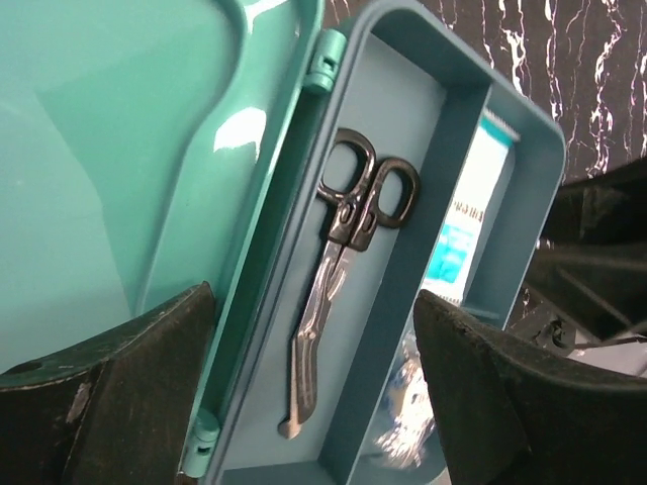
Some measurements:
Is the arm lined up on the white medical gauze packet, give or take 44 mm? No
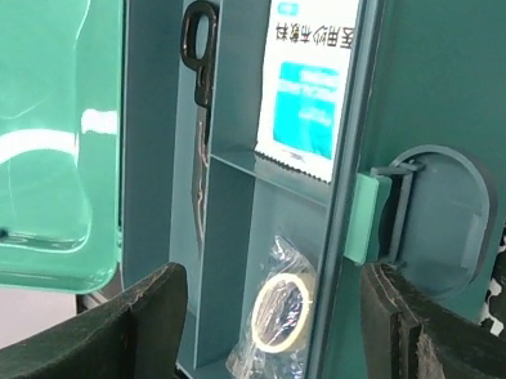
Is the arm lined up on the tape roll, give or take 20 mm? No
